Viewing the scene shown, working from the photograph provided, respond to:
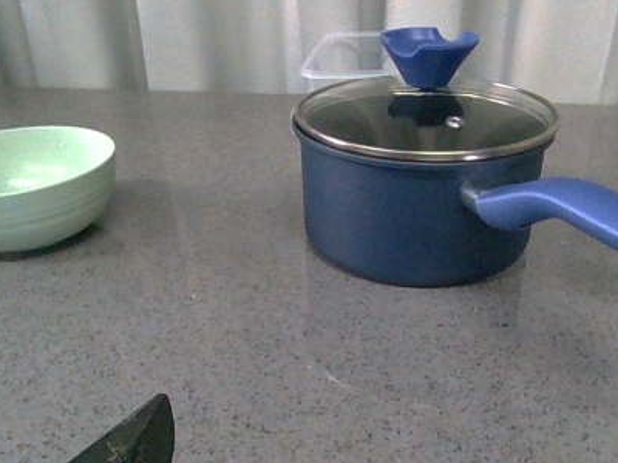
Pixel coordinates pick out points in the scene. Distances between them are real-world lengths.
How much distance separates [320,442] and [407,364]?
0.069 m

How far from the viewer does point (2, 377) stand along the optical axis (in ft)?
1.060

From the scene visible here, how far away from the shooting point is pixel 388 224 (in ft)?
1.191

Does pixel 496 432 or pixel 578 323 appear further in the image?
pixel 578 323

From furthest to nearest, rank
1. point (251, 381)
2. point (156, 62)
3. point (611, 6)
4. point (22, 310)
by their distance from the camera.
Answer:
1. point (156, 62)
2. point (611, 6)
3. point (22, 310)
4. point (251, 381)

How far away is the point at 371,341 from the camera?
33.5 centimetres

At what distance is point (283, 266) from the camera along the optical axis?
1.355 feet

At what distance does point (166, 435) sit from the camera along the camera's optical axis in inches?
3.83

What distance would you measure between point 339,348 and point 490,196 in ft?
0.375

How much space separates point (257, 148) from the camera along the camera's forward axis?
626 millimetres

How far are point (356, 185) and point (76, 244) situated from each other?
0.216 meters

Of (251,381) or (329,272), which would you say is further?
(329,272)

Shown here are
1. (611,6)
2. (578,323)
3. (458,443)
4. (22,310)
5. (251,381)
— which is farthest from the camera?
(611,6)

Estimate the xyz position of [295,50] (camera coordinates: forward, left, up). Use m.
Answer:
(0.789, 0.015, 0.226)

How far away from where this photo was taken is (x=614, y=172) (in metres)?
0.545

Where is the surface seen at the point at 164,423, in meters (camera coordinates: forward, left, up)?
(0.097, 0.023, -0.030)

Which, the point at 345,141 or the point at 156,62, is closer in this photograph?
the point at 345,141

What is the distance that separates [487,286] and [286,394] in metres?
0.154

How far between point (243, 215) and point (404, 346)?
20.3cm

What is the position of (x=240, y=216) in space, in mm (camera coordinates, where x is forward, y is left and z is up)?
(485, 52, 11)

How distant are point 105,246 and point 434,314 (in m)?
0.239

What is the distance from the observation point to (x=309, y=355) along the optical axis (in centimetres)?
32.6

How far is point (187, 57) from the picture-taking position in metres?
0.814
